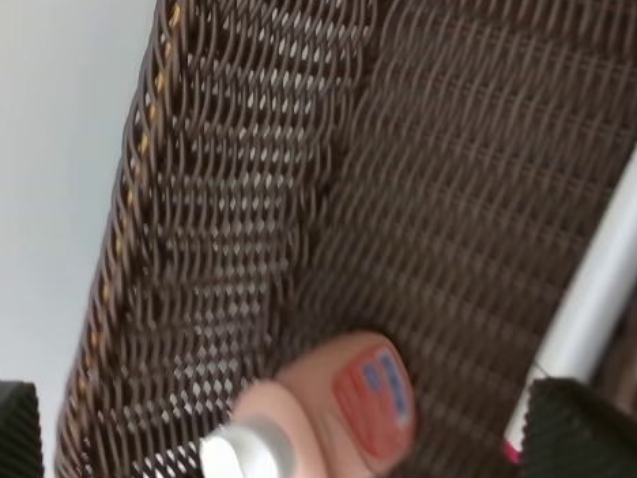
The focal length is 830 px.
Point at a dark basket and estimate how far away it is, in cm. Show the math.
Pixel: (226, 217)
Endpoints: (123, 143), (584, 247)
Apparent size = √((584 − 123)² + (247 − 143)²) = 473 px
Physical size ≈ 17.3 cm
Distance from the camera = focal length × physical size / apparent size = 830 × 17.3 / 473 = 30.4 cm
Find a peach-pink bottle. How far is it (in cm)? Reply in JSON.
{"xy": [340, 421], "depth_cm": 29.4}
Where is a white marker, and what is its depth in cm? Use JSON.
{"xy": [619, 270], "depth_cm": 28.4}
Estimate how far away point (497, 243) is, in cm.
32.1
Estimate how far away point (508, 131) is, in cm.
31.4
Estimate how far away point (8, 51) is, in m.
0.359
